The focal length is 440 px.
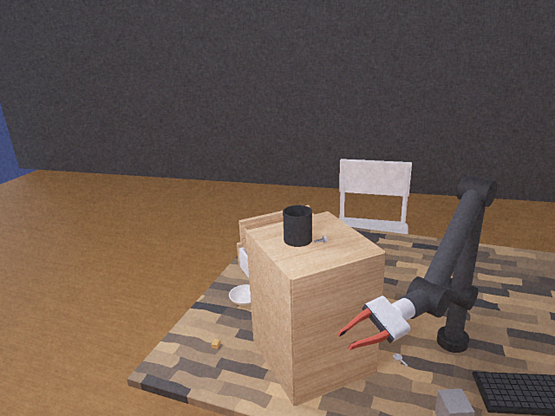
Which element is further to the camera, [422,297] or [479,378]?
[479,378]

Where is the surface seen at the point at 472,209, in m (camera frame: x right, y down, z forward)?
(0.482, 0.003, 1.083)

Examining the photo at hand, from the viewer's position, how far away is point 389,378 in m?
1.225

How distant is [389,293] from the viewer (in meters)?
1.593

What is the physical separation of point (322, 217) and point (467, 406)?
602 mm

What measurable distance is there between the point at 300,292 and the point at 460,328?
0.581 m

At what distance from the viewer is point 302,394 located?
45.01 inches

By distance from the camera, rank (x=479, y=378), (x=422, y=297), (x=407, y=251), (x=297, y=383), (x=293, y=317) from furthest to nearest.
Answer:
(x=407, y=251)
(x=479, y=378)
(x=297, y=383)
(x=293, y=317)
(x=422, y=297)

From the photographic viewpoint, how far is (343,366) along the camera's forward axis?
117.3 cm

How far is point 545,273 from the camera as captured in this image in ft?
5.494

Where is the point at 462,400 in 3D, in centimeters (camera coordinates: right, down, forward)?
(44.6, 46.4, 105.2)

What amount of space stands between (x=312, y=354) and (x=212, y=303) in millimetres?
568

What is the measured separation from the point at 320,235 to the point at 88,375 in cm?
172.9

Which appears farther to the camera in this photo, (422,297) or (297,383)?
(297,383)

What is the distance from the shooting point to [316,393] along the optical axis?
1167 mm

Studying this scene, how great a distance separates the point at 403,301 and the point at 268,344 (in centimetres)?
46.3

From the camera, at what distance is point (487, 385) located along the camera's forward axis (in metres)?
1.169

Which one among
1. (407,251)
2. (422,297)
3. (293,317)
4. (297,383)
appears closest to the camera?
(422,297)

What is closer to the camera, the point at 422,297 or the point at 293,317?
the point at 422,297

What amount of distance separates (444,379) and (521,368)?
0.756ft

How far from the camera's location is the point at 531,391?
45.10 inches

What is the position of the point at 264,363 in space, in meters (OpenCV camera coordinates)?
(-0.040, 0.461, 1.294)

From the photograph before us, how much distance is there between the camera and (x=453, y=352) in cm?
130.2
